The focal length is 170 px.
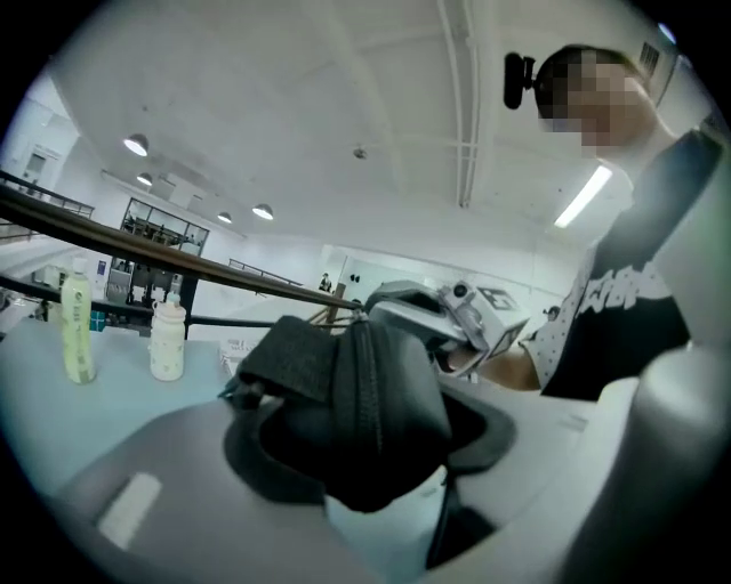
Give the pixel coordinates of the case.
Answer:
(377, 410)

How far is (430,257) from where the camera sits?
3306 millimetres

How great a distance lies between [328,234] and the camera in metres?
4.219

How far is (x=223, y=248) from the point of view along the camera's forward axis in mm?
5562

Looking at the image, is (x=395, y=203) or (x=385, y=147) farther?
(x=395, y=203)

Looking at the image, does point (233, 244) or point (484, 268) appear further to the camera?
point (233, 244)

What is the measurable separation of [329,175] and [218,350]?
4.377m

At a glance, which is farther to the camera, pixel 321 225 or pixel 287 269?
pixel 287 269

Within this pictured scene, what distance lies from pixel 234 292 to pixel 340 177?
527.4cm

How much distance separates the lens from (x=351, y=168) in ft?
10.565

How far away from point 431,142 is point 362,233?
2.328 metres

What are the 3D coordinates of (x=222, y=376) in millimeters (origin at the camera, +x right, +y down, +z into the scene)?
(-397, 230, 350)

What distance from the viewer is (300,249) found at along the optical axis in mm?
4976

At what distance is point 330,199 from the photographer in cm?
428.0

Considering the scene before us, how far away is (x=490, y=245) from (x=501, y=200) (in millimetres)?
919

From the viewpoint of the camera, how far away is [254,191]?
4.411m

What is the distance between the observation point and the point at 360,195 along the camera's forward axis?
13.069 feet

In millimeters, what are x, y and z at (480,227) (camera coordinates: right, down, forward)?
(2186, -1281, 2964)
